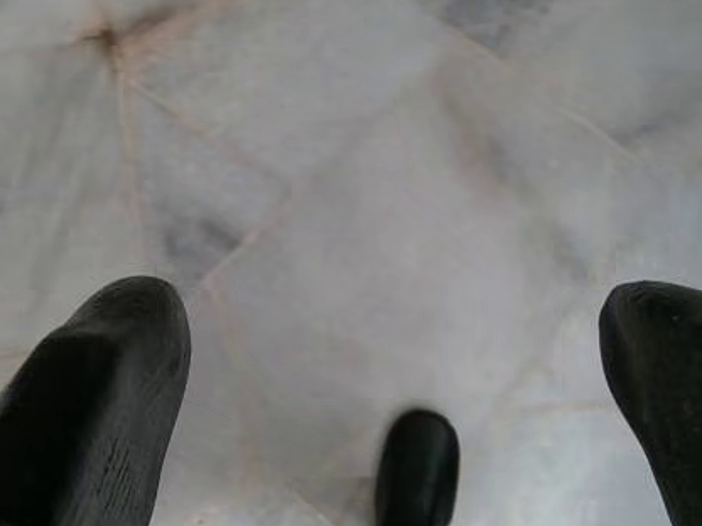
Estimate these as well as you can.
farther from camera: pixel 176,187 than pixel 95,385?
yes

Tell me the depth offset from pixel 176,341 to pixel 275,204.
Roughly 589 millimetres farther from the camera.

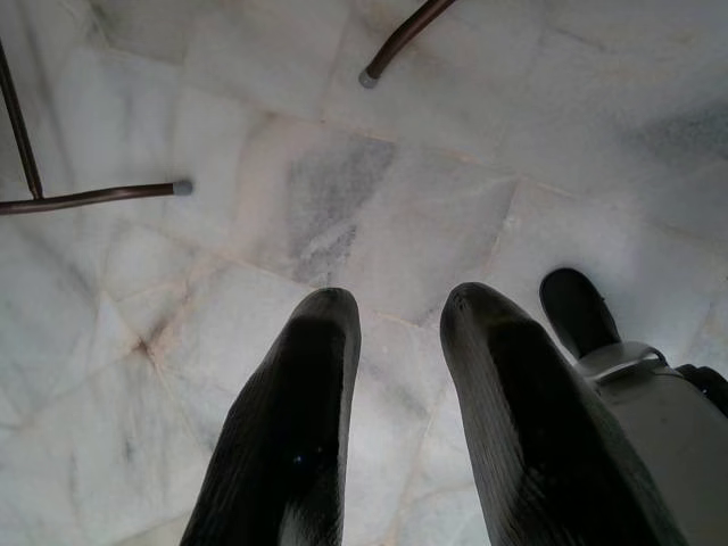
farther from camera: pixel 14,515 than pixel 269,242?
yes

Tell me the depth offset from pixel 700,46 to pixel 124,154.
Roughly 297 millimetres farther from the camera.

